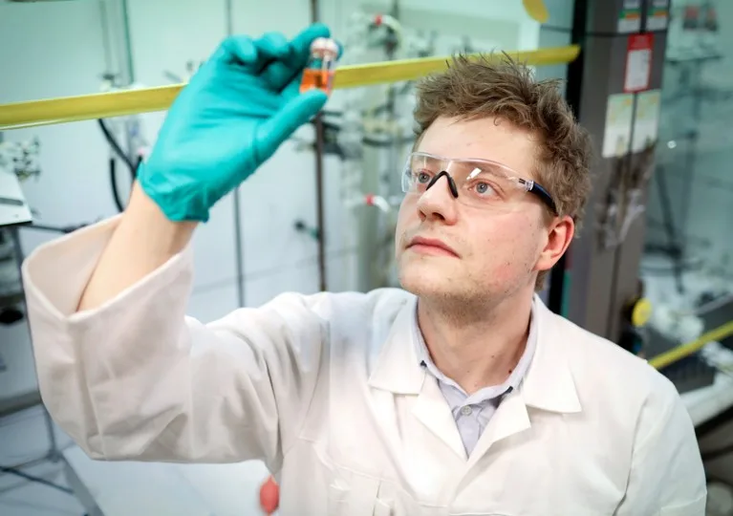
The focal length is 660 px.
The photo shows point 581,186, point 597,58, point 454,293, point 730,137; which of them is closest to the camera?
point 454,293

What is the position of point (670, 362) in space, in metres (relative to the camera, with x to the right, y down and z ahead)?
(1.33, 0.46, 2.89)

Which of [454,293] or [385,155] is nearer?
[454,293]

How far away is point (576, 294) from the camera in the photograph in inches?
98.2

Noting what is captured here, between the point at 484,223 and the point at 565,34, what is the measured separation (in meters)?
1.35

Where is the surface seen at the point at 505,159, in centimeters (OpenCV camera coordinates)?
(27, -19, 127)

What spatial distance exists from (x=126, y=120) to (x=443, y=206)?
134 cm

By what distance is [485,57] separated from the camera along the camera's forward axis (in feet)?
4.89

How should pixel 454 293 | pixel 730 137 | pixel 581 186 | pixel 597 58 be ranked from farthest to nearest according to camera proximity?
pixel 730 137
pixel 597 58
pixel 581 186
pixel 454 293

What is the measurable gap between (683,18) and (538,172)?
193 centimetres

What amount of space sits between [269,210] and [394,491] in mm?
1983

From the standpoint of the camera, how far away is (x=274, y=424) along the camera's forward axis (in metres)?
1.30

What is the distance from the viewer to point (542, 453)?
50.7 inches

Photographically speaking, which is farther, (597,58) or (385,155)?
(385,155)

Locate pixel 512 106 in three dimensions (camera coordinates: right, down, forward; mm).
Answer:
(286, -296, 1295)

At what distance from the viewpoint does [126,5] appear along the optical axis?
218 cm

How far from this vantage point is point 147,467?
171 cm

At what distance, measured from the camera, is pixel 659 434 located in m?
1.31

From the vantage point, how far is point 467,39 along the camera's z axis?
2738mm

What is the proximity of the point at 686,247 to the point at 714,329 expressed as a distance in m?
0.50

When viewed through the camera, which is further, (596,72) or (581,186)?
(596,72)

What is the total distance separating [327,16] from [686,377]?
2243 millimetres

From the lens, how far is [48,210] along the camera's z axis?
5.93ft
